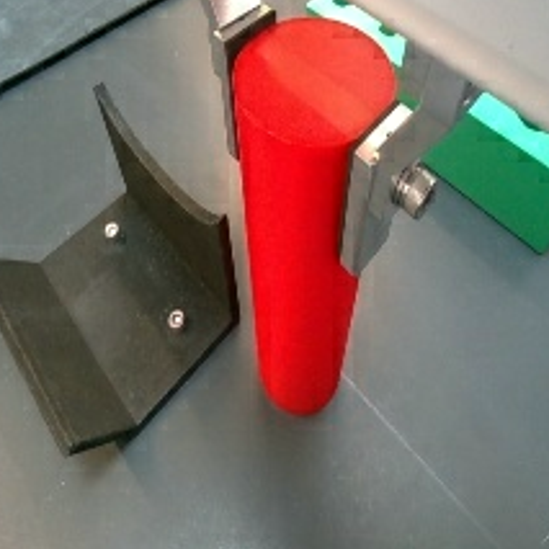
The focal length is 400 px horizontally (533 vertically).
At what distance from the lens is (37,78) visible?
1.217 ft

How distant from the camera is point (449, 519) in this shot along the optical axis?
7.96 inches

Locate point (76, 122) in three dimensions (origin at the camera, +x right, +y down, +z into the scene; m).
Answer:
(-0.169, -0.097, 0.343)

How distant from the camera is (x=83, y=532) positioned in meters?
0.204

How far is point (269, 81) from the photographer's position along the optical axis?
4.85 inches

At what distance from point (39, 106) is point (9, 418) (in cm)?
21.8

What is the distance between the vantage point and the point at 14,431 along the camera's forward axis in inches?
8.95

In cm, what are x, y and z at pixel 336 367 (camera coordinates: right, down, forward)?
(3.2, 3.6, 20.7)

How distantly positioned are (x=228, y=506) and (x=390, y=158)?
160mm

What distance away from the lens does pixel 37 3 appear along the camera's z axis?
0.371 metres

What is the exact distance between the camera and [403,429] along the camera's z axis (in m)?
0.223

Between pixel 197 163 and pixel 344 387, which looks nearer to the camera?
pixel 344 387

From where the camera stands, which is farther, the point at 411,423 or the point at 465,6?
the point at 411,423

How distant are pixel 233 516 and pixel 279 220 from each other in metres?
0.131

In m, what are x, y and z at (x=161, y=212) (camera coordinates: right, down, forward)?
(-0.072, -0.030, 0.256)

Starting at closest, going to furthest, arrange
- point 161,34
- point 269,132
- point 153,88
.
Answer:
point 269,132 → point 153,88 → point 161,34

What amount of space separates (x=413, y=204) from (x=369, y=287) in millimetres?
157

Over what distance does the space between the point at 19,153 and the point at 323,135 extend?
0.312 meters

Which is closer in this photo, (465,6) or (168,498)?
(465,6)

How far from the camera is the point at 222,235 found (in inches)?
7.91

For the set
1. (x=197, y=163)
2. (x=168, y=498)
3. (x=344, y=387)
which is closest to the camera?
(x=168, y=498)

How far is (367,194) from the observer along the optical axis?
0.367 ft

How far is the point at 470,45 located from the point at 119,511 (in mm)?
217
